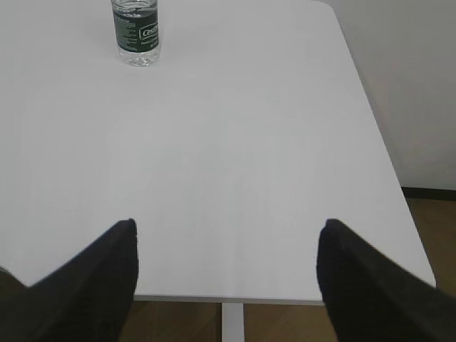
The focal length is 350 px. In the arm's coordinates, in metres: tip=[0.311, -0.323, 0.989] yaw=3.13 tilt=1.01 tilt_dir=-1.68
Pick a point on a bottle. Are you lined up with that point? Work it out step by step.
Bottle: pixel (135, 16)
Where the gripper would land, going straight down: (184, 327)
Offset right in the image ~ -0.082 m
Offset up in the image ~ 0.360 m
Image right, in the arm's axes = (cos(yaw), sin(yaw)) = (cos(3.13), sin(3.13)) = (-1.000, 0.012)
Image up, in the arm's axes = (-sin(yaw), cos(yaw)) = (-0.012, -1.000)
Move = offset right * image right + offset up * image up = -0.082 * (-1.000, 0.012) + 0.360 * (-0.012, -1.000) = (0.078, -0.361) m
Goal = tip + move = (0.311, -0.323) + (0.078, -0.361) = (0.389, -0.684) m
Length of the move = sqrt(0.078**2 + (-0.361)**2) = 0.369 m
Lined up (within 0.02 m)? 0.369 >= 0.02, so no
